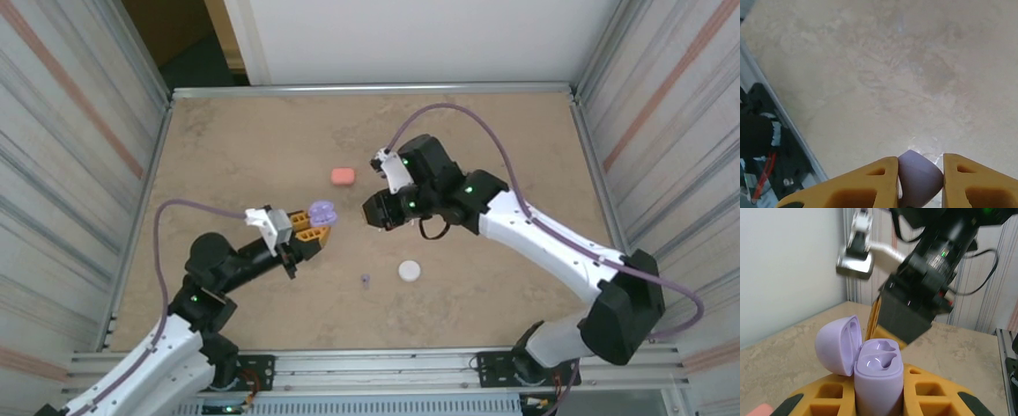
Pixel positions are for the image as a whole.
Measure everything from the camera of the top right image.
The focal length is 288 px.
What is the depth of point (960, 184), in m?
0.07
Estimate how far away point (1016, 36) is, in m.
0.29
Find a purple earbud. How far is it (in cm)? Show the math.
Pixel: (920, 181)
Opposite edges: (920, 154), (921, 207)
Size in the image = √((921 − 920)² + (207 − 154)²) = 53 px
Actual size ≈ 1.5 cm
Depth = focal length × actual size / size in the image = 288 × 1.5 / 53 = 8.2 cm
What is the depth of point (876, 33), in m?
0.39
